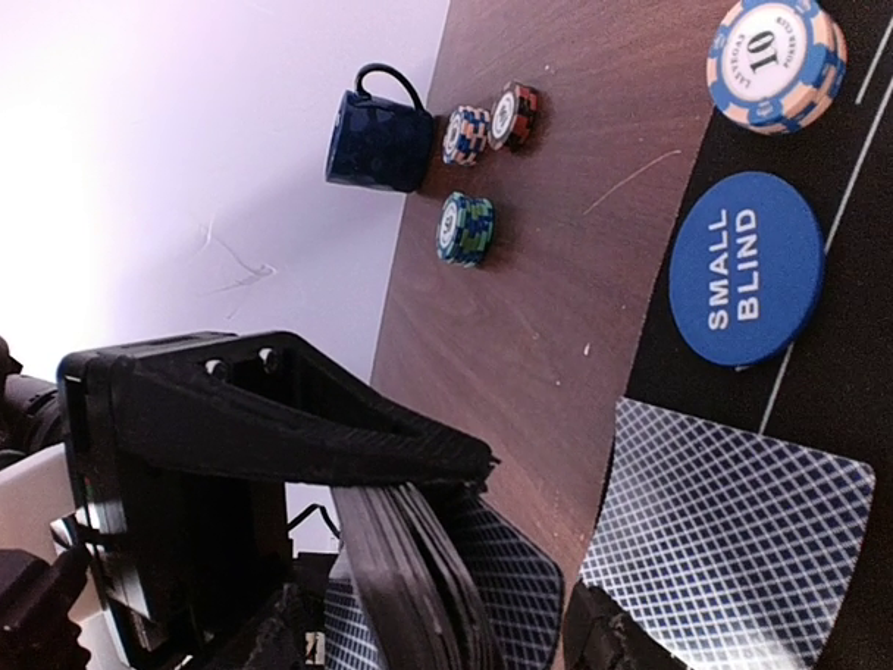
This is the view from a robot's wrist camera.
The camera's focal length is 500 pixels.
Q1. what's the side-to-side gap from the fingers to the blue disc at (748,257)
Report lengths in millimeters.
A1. right 74 millimeters

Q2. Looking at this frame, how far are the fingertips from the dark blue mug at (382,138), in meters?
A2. 0.392 meters

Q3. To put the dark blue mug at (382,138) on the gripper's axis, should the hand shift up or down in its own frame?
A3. up

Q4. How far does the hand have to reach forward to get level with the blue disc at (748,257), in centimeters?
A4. 3.9 centimeters

